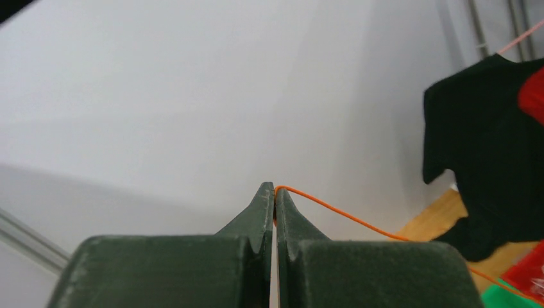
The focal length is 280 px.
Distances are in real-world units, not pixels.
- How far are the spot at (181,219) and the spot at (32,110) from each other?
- 14 inches
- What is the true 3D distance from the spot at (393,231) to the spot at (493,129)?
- 16 inches
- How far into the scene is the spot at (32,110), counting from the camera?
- 20 inches
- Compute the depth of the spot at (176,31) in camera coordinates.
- 21 inches
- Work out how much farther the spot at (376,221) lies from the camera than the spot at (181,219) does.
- 7 inches
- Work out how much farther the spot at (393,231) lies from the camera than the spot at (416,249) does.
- 32 inches
